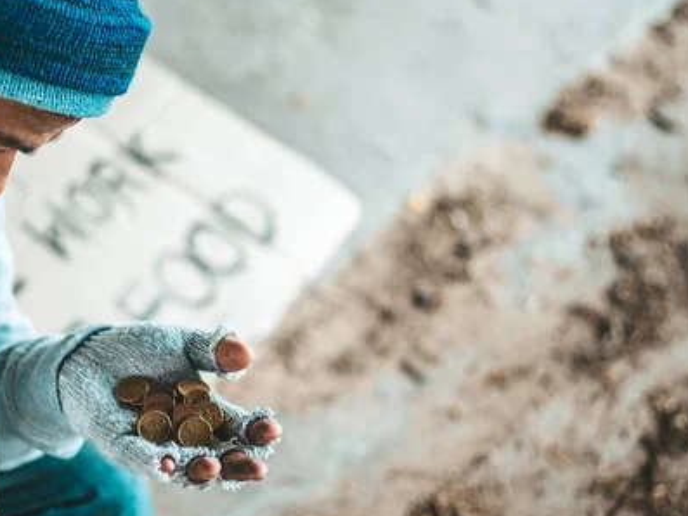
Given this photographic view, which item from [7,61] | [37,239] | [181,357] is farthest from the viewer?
[37,239]

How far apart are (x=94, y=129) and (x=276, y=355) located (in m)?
1.06

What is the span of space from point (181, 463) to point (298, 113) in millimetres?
2291

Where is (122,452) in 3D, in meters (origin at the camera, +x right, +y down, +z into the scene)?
(-0.36, 0.31, 1.47)

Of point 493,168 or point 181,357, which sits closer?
point 181,357

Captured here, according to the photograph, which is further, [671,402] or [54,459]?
[671,402]

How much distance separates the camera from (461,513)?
2.69 meters

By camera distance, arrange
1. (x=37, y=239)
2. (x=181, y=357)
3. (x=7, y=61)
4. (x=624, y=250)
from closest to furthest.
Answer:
1. (x=7, y=61)
2. (x=181, y=357)
3. (x=37, y=239)
4. (x=624, y=250)

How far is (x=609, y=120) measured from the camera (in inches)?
155

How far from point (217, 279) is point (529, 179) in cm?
132

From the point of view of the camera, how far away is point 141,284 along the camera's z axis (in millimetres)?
2923

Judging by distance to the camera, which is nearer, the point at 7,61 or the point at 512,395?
the point at 7,61

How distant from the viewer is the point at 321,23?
3918 millimetres

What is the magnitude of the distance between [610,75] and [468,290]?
1455 mm

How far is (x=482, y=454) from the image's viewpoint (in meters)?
2.85

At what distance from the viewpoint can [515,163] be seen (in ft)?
12.0

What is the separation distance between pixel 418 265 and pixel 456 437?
2.10 ft

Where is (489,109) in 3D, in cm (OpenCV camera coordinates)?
(58, -60, 383)

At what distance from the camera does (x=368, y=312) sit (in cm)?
308

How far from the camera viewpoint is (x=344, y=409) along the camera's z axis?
9.35 ft

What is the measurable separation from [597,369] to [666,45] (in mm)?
1903

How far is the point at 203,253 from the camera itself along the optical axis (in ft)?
9.98

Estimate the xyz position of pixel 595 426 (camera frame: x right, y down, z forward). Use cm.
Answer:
(79, 53, 299)
